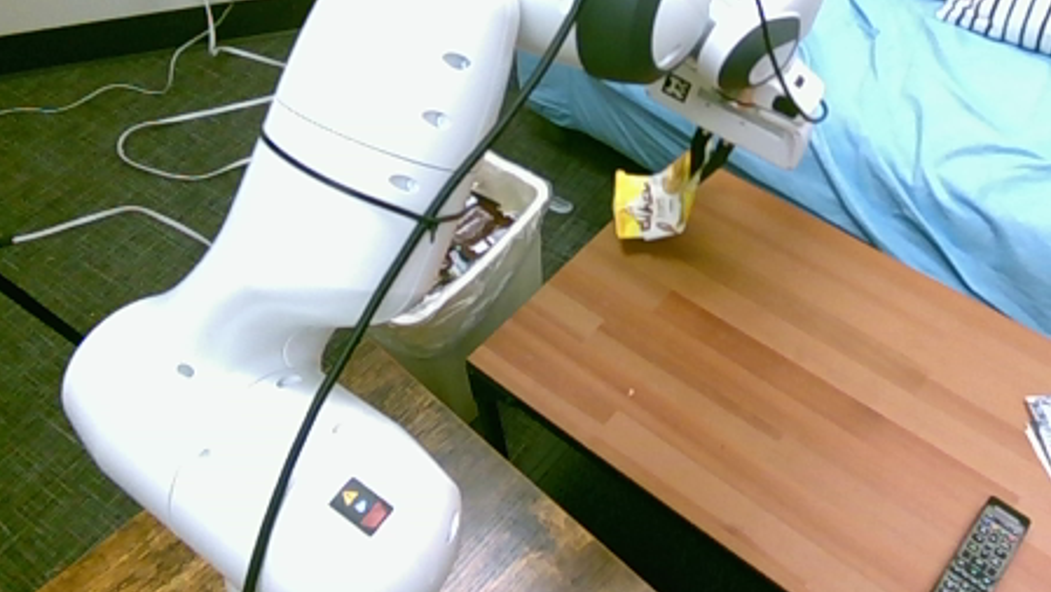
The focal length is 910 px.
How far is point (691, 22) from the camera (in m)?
0.484
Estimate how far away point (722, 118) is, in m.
1.047
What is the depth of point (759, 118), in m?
1.025
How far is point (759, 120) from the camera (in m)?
1.027
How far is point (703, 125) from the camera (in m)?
1.067
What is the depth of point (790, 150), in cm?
102.7
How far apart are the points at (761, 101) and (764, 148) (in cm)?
7.6
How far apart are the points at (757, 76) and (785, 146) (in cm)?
17.0
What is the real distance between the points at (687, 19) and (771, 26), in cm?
39.6
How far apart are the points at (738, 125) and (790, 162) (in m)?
0.073
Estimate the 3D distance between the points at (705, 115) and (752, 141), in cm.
6.2
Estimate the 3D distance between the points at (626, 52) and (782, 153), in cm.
58.5
